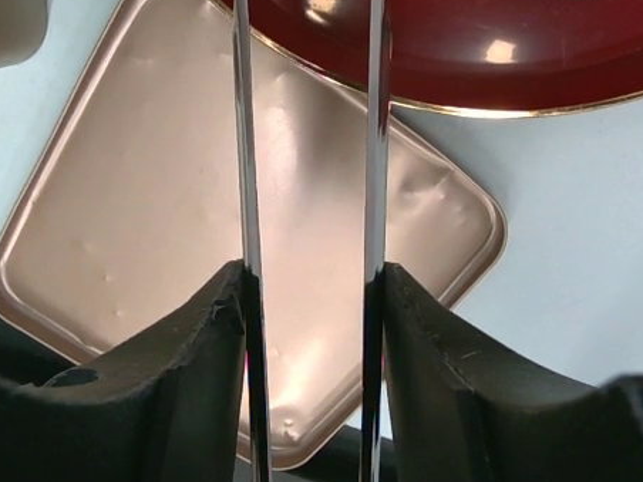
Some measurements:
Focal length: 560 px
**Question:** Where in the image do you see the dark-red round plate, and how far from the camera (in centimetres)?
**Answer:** (470,7), 20.1 centimetres

